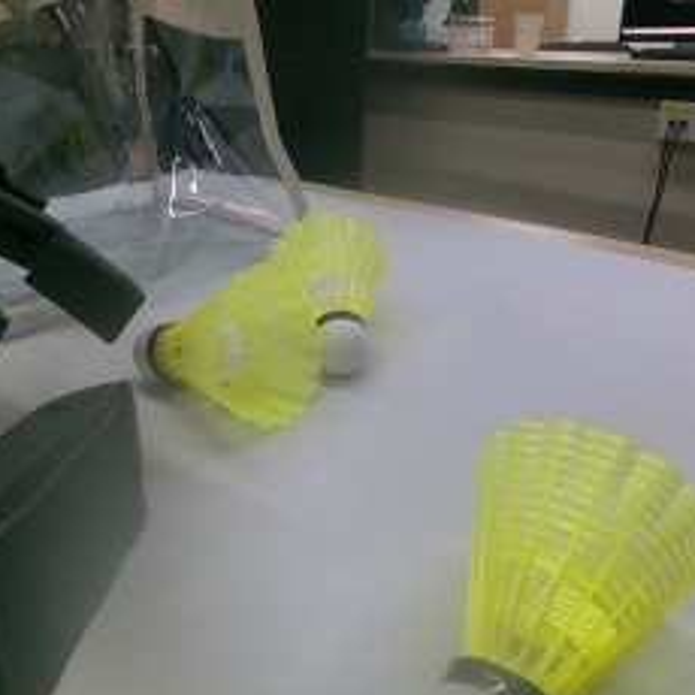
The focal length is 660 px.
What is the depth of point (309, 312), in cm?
30.9
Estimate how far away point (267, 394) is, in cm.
28.0
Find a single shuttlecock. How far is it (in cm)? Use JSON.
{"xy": [575, 563], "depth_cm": 14.7}
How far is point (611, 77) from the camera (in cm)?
133.3
